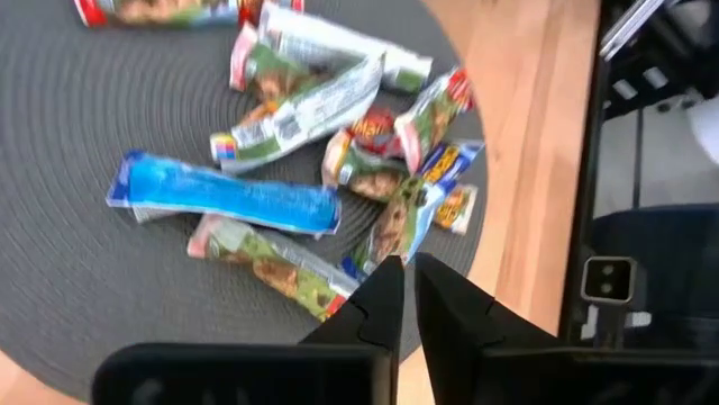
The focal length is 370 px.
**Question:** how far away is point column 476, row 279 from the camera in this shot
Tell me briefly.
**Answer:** Looks like 30.9 cm.

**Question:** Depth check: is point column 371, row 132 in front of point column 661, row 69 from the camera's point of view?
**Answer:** yes

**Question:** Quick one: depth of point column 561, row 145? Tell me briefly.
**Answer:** I'd estimate 40.6 cm.

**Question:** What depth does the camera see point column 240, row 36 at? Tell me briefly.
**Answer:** About 22.9 cm from the camera.

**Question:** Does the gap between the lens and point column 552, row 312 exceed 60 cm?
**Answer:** no

